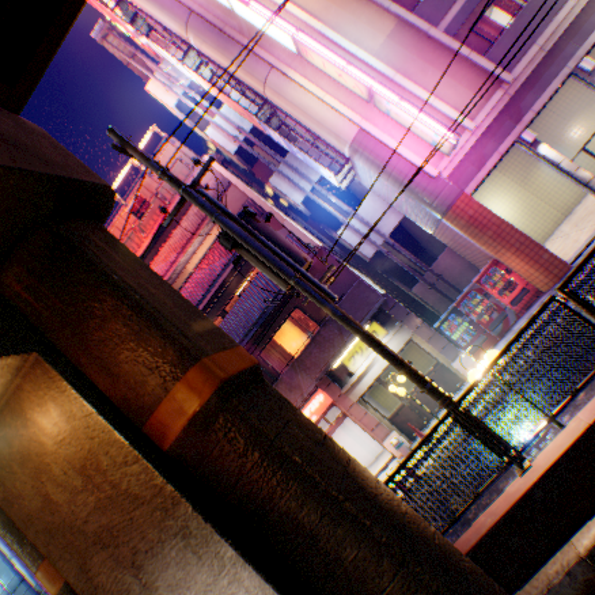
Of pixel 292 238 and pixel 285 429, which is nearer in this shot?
pixel 285 429

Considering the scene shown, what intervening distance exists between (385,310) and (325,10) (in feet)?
39.3

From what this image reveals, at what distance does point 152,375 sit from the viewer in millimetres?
4360

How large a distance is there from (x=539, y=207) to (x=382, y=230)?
8.17 metres

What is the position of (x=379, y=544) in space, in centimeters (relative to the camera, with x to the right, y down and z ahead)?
(75, 228, 403)

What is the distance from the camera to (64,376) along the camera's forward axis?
4.25 m

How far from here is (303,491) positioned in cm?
413

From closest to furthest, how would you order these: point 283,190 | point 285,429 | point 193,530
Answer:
point 193,530, point 285,429, point 283,190

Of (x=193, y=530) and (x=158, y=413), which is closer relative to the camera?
(x=193, y=530)

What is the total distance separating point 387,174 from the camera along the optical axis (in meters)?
16.9

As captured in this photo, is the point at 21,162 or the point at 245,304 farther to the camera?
the point at 245,304

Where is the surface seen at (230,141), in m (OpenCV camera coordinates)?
(-3.65, -8.35, 23.28)

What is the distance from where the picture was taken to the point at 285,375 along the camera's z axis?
16601 mm

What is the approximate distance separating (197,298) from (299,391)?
6.77 metres

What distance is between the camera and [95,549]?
4130mm

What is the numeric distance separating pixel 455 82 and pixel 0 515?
17.8 metres

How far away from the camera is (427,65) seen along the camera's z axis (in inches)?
640

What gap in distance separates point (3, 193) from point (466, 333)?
1649 centimetres

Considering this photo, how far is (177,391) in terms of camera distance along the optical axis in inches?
170

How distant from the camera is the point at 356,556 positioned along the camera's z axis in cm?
399

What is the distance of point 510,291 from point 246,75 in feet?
44.8

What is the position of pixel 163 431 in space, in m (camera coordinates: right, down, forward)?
(-1.35, 1.34, 4.32)

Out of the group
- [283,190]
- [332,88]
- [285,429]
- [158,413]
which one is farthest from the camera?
[283,190]
